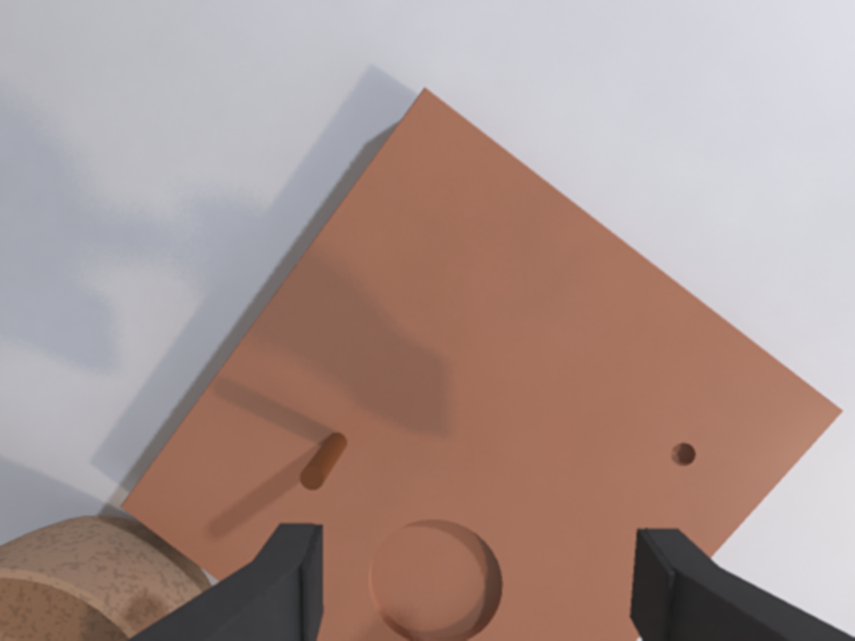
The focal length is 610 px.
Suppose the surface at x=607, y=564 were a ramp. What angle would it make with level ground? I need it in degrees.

0

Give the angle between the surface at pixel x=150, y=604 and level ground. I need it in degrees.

89

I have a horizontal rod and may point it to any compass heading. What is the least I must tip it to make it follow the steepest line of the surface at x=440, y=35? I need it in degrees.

0

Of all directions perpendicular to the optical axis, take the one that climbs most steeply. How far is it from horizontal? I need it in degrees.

7

